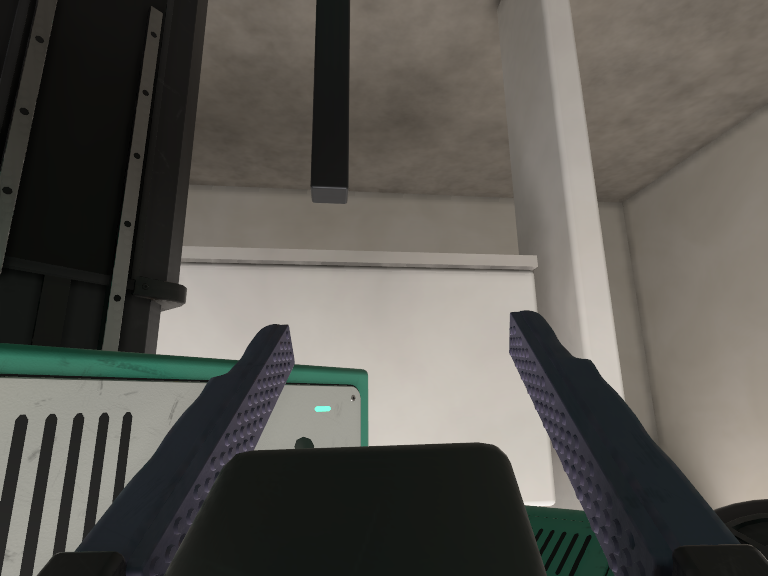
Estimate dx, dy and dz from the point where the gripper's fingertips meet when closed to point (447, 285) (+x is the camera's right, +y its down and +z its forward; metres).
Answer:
(0.101, -0.023, 0.581)

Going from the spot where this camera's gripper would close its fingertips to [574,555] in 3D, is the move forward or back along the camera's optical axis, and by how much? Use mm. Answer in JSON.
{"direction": "forward", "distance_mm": 57}

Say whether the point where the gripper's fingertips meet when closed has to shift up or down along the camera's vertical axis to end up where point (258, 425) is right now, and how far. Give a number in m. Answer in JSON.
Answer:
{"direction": "down", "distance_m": 0.021}

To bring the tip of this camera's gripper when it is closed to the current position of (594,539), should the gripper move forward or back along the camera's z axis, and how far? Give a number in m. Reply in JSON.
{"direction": "forward", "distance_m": 0.062}

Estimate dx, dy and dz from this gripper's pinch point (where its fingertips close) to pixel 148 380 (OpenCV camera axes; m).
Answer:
(-0.098, 0.018, 0.008)

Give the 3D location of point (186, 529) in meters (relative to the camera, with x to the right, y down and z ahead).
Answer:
(-0.039, 0.047, 0.088)

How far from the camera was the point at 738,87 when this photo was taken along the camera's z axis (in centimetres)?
143.1

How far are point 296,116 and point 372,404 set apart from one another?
1.195 m

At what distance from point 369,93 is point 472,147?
20.09 inches

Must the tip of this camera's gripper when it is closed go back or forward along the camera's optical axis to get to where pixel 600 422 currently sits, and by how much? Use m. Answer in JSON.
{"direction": "back", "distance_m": 0.070}

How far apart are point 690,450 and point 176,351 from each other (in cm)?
200.3

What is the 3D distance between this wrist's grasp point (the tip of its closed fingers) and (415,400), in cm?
55.4

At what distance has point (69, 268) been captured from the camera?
0.320 metres

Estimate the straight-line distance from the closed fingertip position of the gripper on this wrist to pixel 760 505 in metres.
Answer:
0.176

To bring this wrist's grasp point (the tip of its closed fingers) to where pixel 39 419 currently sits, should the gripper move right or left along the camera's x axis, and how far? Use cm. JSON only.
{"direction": "left", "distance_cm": 11.9}

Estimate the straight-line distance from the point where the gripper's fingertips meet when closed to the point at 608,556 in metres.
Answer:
0.097

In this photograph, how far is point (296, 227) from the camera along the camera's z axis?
203.5 centimetres

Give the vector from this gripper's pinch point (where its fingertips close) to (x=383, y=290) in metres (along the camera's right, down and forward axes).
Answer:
(-0.006, -0.015, 0.567)

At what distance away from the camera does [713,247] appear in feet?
5.626

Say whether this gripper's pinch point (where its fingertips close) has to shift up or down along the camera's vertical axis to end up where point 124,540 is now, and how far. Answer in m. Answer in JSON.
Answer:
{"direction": "down", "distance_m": 0.025}
